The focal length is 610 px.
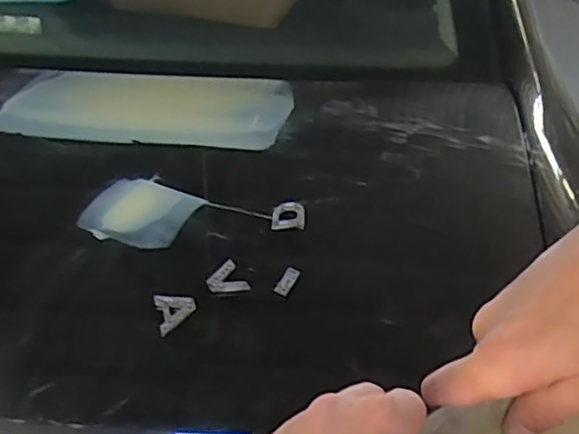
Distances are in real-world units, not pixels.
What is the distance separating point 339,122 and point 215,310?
0.826 ft

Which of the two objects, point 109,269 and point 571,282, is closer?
point 571,282

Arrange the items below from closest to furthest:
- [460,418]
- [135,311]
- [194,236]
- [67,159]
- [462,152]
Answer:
1. [460,418]
2. [135,311]
3. [194,236]
4. [67,159]
5. [462,152]

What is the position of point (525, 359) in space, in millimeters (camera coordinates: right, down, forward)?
(105, 64, 272)

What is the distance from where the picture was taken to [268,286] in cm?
38.8

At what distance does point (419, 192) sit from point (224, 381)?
0.230 metres

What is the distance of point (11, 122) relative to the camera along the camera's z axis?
1.753 feet

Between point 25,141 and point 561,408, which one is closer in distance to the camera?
point 561,408

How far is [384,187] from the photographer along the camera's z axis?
1.588 feet

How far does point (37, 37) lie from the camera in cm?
67.8

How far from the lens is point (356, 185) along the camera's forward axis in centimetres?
48.2

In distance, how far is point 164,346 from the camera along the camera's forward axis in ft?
1.146

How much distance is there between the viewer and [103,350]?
34.7 cm

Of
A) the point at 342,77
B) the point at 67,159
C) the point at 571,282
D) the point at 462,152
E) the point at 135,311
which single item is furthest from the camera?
the point at 342,77

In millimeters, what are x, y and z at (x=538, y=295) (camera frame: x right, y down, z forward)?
(113, 36, 277)

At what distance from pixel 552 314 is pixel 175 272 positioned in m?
0.226

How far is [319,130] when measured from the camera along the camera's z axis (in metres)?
0.545

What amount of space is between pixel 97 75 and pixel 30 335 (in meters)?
0.339

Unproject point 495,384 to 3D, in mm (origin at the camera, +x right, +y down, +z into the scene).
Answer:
(95, 77, 279)

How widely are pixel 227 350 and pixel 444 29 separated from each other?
52.4 centimetres

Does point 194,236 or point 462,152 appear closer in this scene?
point 194,236

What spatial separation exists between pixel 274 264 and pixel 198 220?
72mm

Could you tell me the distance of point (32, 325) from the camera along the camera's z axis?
0.355 metres
